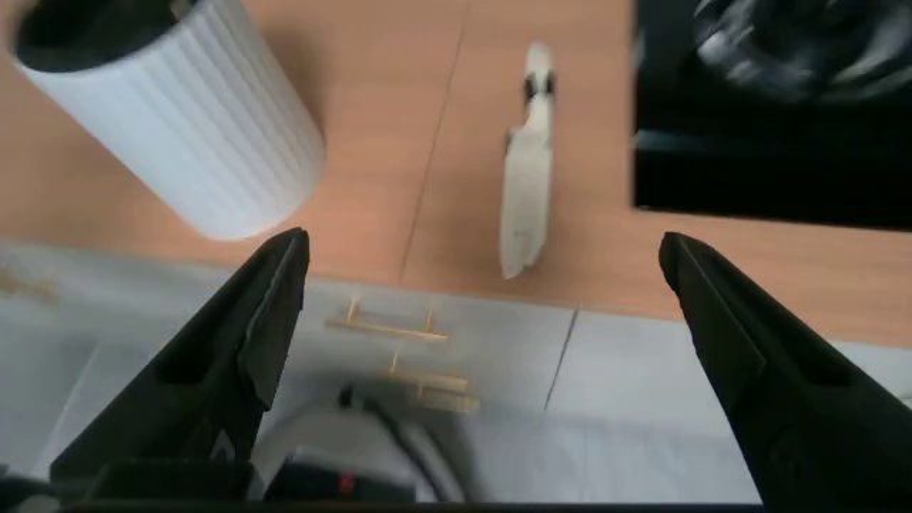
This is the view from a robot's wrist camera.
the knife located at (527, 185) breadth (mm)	45
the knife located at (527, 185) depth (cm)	42.3
